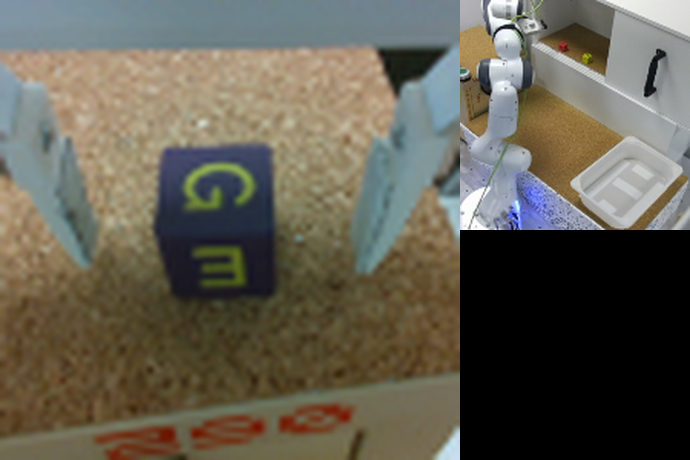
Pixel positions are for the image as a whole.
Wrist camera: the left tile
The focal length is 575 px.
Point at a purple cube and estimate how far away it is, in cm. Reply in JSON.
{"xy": [227, 227], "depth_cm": 16.4}
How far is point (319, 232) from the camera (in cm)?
19.3
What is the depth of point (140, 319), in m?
0.179
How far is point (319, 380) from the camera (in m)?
0.165
